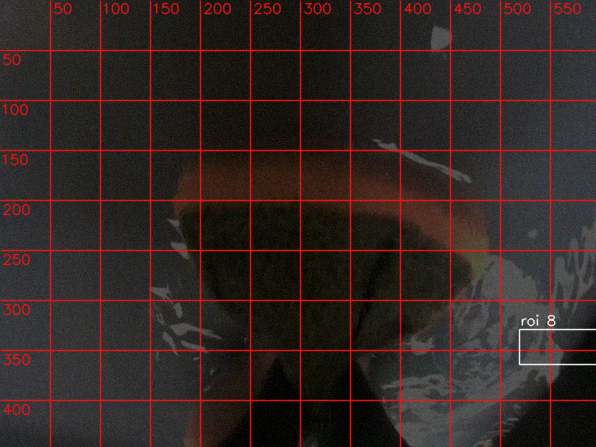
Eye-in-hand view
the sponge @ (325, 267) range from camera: 0.067 m
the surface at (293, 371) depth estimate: 0.071 m
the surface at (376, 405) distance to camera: 0.066 m
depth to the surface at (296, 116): 0.069 m
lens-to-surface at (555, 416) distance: 0.094 m
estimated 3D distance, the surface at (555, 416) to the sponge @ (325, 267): 0.075 m
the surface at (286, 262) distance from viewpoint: 0.069 m
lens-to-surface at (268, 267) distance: 0.070 m
